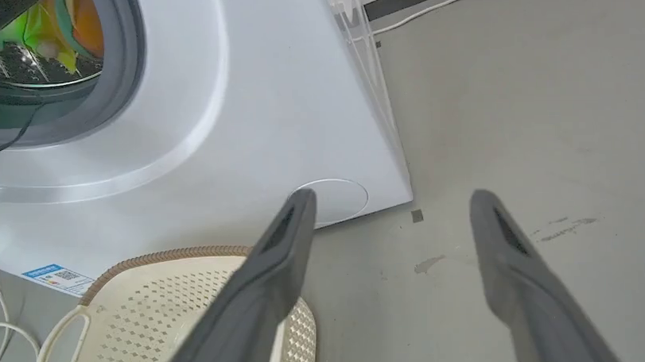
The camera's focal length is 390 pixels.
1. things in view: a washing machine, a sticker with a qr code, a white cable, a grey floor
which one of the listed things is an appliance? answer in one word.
washer
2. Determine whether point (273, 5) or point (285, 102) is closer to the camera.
point (273, 5)
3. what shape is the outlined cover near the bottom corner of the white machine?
round, like an oval
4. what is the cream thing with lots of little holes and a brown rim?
it's a plastic laundry basket.
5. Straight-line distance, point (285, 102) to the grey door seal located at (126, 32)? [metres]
0.15 m
